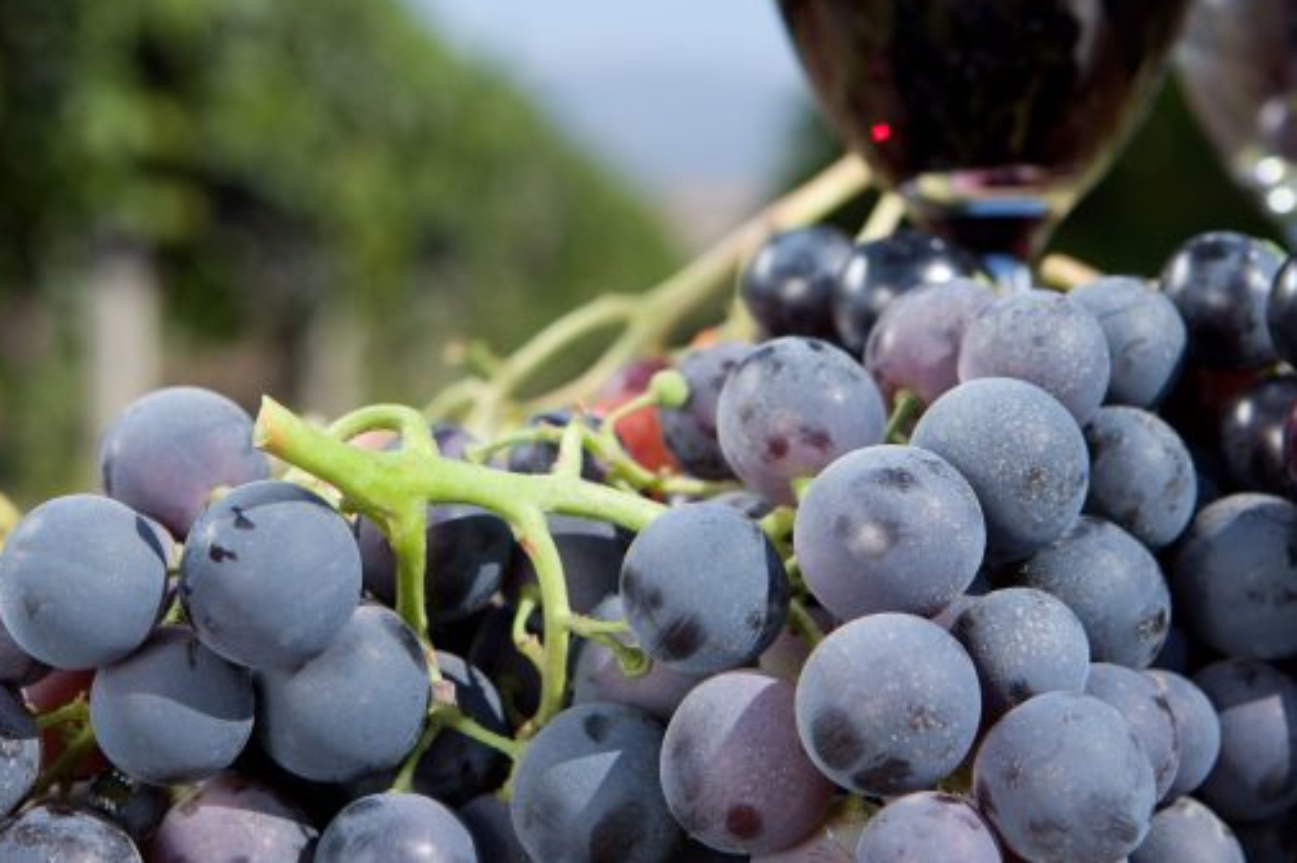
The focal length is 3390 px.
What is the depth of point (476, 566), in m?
0.396
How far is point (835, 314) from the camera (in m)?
0.438
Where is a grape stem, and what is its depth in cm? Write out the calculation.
Position in the image: (640, 312)
Edges: (435, 414), (866, 168)
Apparent size = √((866 − 435)² + (414 − 168)²) = 496 px
Actual size ≈ 7.4 cm
Depth = focal length × actual size / apparent size = 3390 × 7.4 / 496 = 50.6 cm
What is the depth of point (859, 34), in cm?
51.2
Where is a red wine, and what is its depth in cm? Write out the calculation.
Position in the image: (984, 29)
Edges: (794, 34), (1175, 29)
Apparent size = √((1175 − 794)² + (34 − 29)²) = 381 px
Actual size ≈ 5.7 cm
Depth = focal length × actual size / apparent size = 3390 × 5.7 / 381 = 50.7 cm
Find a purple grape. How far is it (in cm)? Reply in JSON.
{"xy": [594, 800], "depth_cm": 37.7}
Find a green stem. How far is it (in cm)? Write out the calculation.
Position in the image: (443, 481)
Edges: (258, 440), (653, 517)
Apparent size = √((653 − 258)² + (517 − 440)²) = 402 px
Actual size ≈ 4.5 cm
Depth = focal length × actual size / apparent size = 3390 × 4.5 / 402 = 37.9 cm
